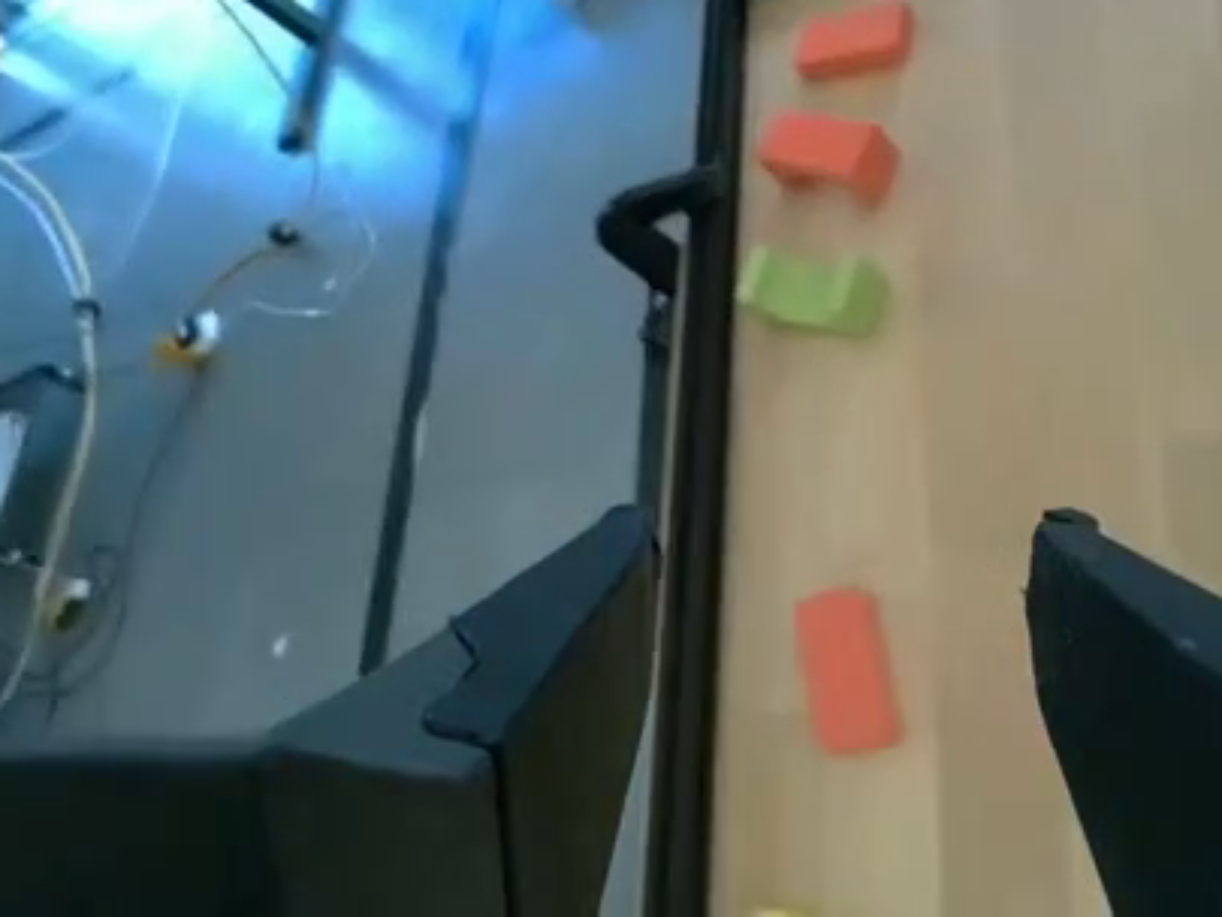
(1) How much does the red block at (843, 671) measure along its longest side? A rough figure will do.
Solution: 6cm
(2) Would you mind estimating how wide the red block at (843, 671) is? A rough figure will do.
Solution: 4cm
(3) How far away from the viewer does the red block at (843, 671) sit? A rough figure will do.
Solution: 39cm
